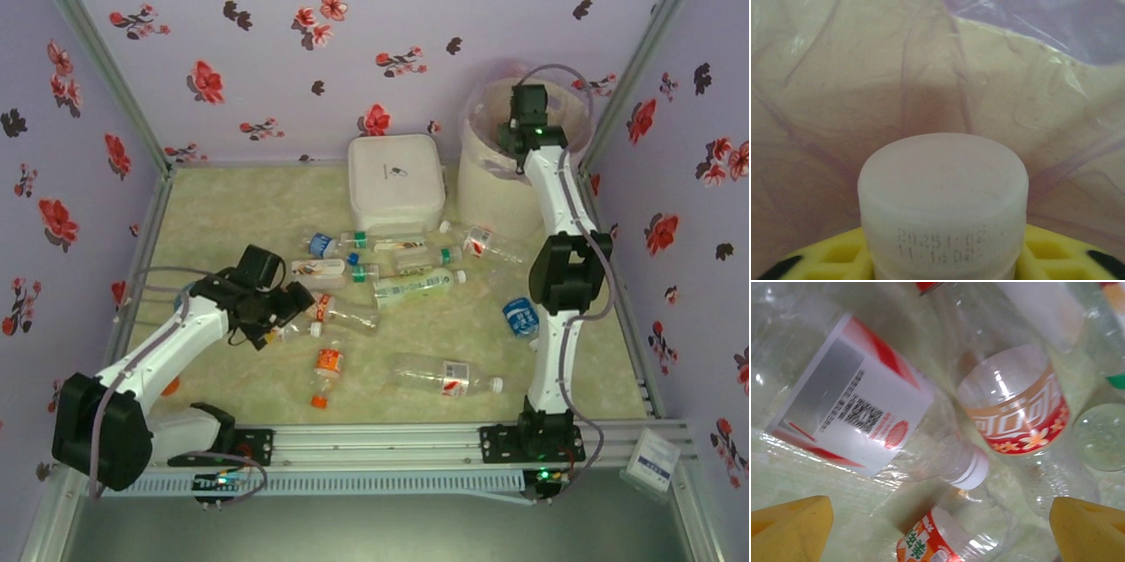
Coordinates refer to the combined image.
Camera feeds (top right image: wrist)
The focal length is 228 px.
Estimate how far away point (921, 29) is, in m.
0.112
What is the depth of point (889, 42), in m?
0.115
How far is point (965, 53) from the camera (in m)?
0.125
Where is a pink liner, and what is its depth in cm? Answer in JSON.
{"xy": [927, 76], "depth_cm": 13.8}
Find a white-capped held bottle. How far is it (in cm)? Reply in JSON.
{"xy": [943, 193], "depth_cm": 5.7}
